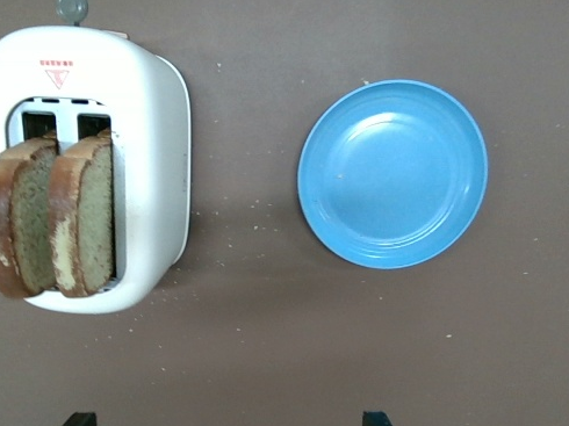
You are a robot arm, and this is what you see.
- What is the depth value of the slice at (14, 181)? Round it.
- ~28 centimeters
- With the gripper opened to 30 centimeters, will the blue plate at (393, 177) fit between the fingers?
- yes
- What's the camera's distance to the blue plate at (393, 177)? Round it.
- ~49 centimeters
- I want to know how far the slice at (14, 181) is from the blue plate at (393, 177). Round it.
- ~37 centimeters
